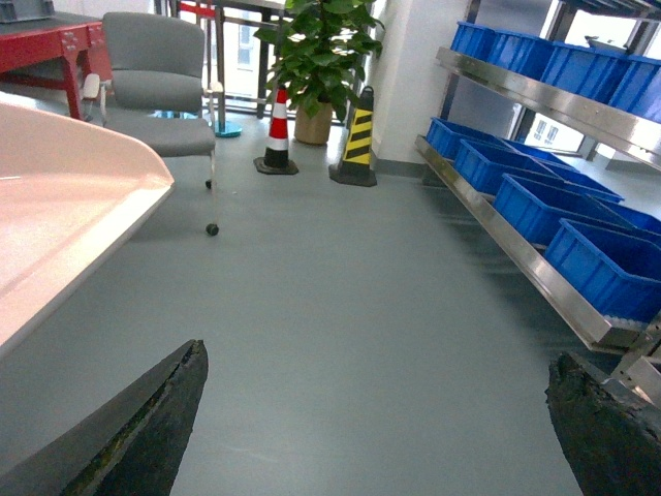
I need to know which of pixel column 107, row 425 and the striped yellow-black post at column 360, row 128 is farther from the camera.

Farther: the striped yellow-black post at column 360, row 128

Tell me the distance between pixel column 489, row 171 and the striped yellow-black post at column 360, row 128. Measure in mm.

~1051 mm

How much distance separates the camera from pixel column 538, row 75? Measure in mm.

The camera is 1816 mm from pixel column 538, row 75.

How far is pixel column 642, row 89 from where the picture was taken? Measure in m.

1.246 m, roughly.

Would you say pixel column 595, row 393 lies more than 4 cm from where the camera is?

yes

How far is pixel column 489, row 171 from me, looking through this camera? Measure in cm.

Close to 206.4 cm.

